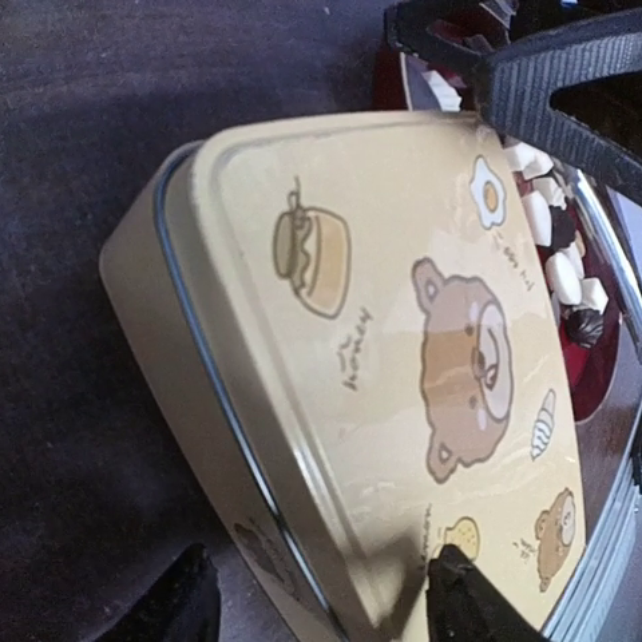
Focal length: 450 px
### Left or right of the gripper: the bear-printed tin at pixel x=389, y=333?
Hmm, right.

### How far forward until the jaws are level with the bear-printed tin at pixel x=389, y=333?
Something like 0.019 meters.

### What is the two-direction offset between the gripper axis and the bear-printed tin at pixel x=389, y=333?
You'd move 0.013 meters to the right and 0.050 meters up.

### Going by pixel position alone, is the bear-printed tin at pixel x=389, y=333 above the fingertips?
Yes.

